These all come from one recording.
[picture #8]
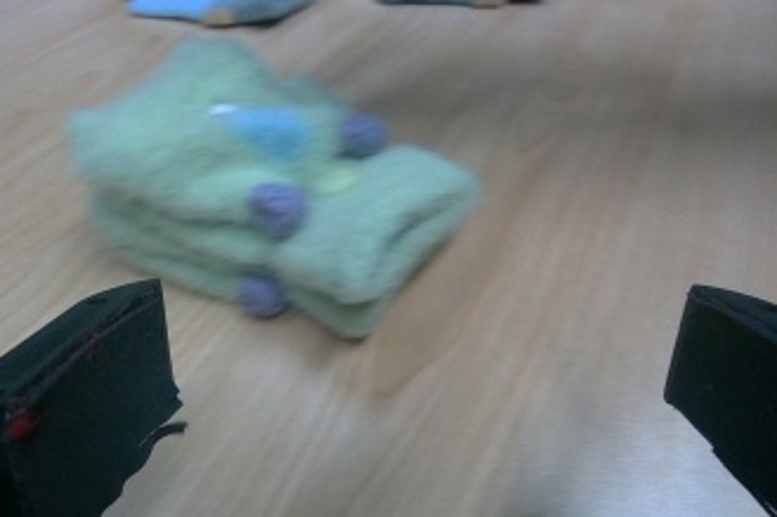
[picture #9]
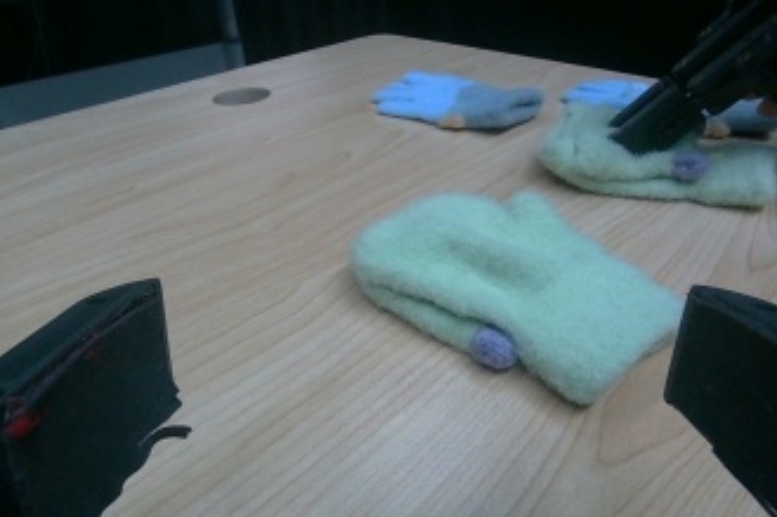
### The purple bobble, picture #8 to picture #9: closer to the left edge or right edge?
Right edge.

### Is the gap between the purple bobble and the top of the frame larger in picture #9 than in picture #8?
Yes.

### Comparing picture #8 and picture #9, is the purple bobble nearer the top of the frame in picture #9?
No.

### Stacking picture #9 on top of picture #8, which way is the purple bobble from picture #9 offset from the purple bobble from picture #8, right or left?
Right.

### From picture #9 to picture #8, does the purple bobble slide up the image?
Yes.

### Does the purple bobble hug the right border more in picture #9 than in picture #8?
Yes.

